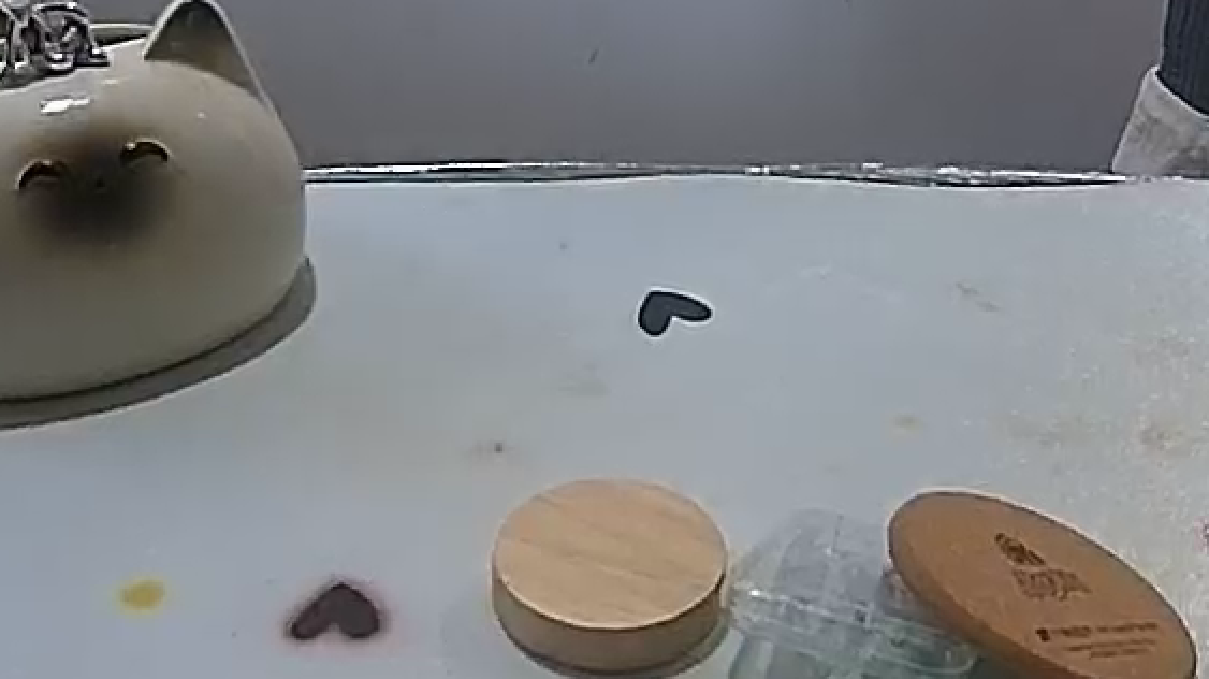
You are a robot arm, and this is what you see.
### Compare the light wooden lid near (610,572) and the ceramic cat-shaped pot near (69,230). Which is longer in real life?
ceramic cat-shaped pot

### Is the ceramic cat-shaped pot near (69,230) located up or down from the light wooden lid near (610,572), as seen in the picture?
up

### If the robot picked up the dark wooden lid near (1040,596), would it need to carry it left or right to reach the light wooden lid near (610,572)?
left

